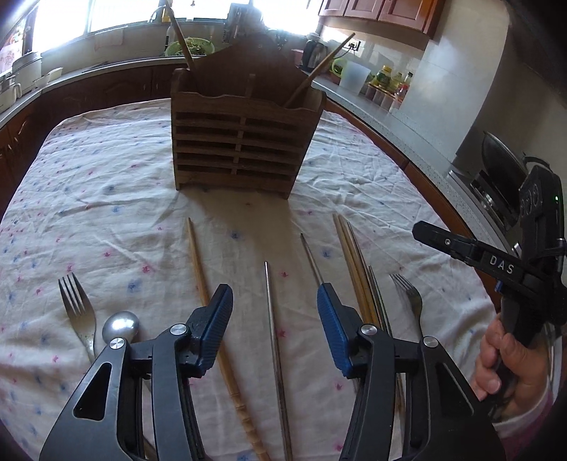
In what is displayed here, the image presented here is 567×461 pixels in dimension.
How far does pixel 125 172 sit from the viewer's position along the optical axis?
0.231m

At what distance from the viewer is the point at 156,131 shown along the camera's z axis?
30.8 centimetres

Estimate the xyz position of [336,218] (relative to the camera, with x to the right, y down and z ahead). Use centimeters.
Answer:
(8.0, -1.8, 26.7)

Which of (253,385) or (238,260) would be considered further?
(238,260)

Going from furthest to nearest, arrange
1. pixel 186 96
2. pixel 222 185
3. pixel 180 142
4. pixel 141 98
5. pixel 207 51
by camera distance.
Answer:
pixel 207 51
pixel 141 98
pixel 222 185
pixel 180 142
pixel 186 96

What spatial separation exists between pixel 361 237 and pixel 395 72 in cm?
122.4

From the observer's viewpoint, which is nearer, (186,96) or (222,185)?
(186,96)

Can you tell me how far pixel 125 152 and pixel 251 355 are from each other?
31.4 cm

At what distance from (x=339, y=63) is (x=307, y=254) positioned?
3.384 feet

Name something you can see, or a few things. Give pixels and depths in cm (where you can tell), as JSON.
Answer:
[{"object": "fork", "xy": [76, 309]}, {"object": "metal chopstick", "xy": [275, 340], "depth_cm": 15.5}, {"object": "wok", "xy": [503, 163]}, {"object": "flowered tablecloth", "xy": [106, 199], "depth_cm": 19.7}, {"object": "wooden utensil holder", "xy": [241, 142], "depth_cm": 20.4}, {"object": "wooden chopstick", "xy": [202, 280], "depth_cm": 17.1}]

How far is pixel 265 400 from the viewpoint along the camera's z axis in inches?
4.83

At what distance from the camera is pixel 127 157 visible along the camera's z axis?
0.821 feet

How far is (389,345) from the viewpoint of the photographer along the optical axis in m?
0.063

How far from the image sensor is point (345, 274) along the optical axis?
214mm

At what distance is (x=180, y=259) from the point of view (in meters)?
0.180

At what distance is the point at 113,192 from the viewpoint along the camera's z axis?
0.675 feet

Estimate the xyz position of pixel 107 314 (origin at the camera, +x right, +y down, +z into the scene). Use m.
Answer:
(-0.132, 0.065, 0.128)

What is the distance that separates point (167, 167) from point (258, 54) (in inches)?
7.08
